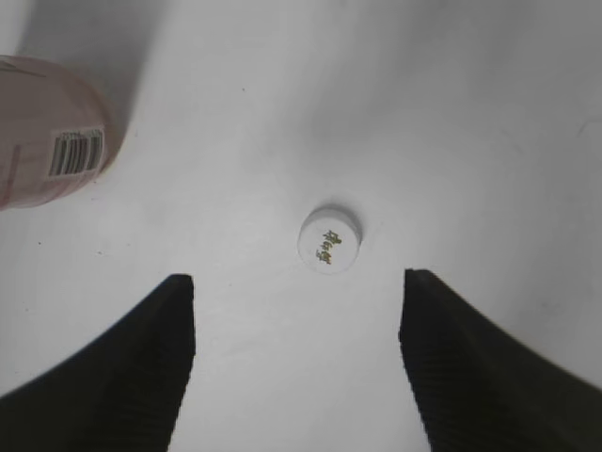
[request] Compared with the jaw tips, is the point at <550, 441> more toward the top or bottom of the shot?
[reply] bottom
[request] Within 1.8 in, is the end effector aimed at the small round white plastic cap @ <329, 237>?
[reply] yes
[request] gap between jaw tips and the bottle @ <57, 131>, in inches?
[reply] 4.4 in
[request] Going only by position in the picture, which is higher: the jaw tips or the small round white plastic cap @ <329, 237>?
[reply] the small round white plastic cap @ <329, 237>
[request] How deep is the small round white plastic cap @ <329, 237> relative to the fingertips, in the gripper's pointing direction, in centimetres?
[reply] 6.9 cm
